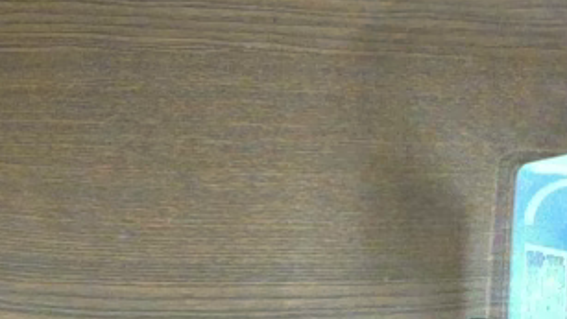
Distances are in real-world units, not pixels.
Between the spot at (246, 50) and the spot at (335, 23), what's the distance? Answer: Approximately 5.8 cm
Give the depth of the spot at (416, 286) relative to the camera. Answer: Approximately 37.9 cm
Tell me the distance between the camera and the spot at (246, 50). Answer: Approximately 37.3 cm
Estimate the camera's range to the spot at (381, 104). Answer: Approximately 38.3 cm
Taking depth into account, what's the distance between the spot at (381, 104) and the spot at (416, 286)? Answer: Approximately 11.1 cm
What is the distance between the camera and the spot at (320, 159)? Answer: Approximately 37.6 cm
Report the depth value at the spot at (335, 23). Answer: Approximately 38.2 cm
